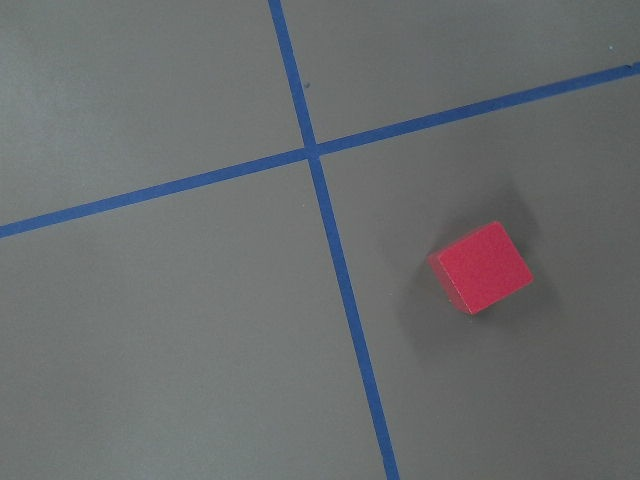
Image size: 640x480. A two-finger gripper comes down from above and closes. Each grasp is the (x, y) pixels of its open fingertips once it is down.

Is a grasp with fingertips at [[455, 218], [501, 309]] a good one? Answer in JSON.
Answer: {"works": true}

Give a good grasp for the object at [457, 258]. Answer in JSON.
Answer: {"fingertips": [[439, 225], [506, 309]]}

